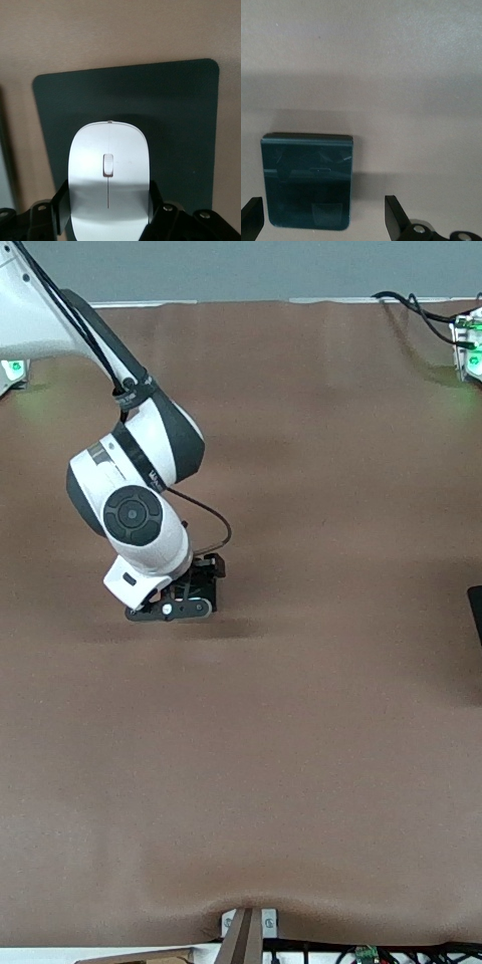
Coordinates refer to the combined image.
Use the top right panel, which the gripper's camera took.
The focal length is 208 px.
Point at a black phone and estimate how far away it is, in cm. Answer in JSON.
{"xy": [307, 177], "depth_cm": 16.1}
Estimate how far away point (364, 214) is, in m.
0.188
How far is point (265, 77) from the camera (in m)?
0.158
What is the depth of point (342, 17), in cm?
14.3
